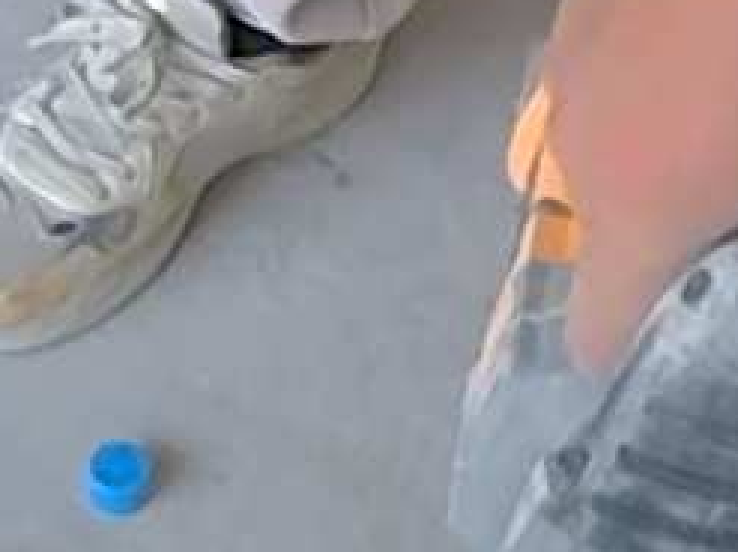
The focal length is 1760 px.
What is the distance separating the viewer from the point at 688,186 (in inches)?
13.53

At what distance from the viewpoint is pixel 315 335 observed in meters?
0.849

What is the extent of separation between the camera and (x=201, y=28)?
79.6 centimetres

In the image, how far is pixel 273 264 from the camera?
0.874 metres

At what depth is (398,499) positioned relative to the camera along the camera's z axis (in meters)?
0.791

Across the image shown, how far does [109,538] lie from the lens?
76.6cm

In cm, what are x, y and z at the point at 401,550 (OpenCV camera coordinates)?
(1.5, 12.1, 77.5)

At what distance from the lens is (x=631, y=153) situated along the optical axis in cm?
34.9

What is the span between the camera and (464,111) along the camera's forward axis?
0.947 meters

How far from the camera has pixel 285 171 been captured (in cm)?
91.8
